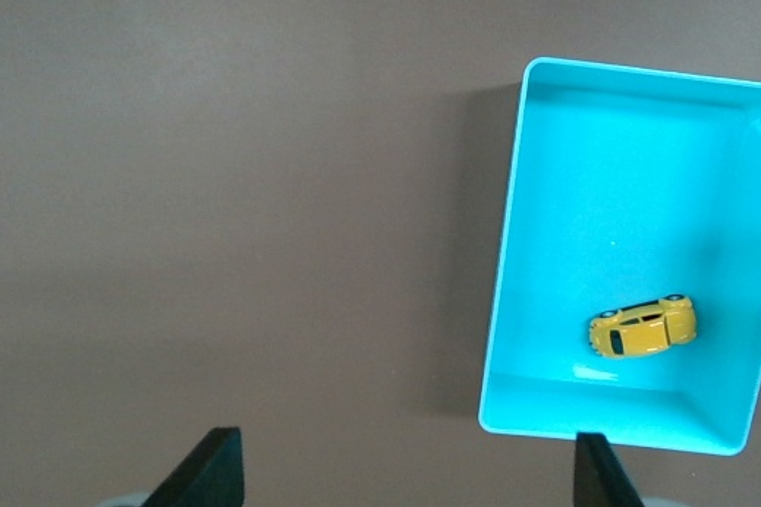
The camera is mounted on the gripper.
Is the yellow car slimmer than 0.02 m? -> No
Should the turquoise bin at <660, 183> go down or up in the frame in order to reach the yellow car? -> Down
